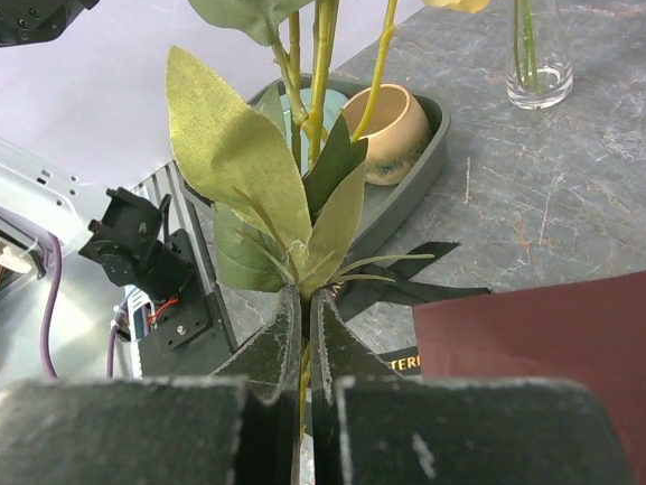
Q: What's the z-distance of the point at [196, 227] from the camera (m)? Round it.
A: Around 0.64 meters.
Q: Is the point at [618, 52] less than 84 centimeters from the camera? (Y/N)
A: Y
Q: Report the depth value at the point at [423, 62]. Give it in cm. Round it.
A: Looks like 65 centimeters.
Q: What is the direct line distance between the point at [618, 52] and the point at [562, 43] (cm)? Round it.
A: Close to 9 centimeters.
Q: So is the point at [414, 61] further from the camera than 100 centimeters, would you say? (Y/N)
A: N
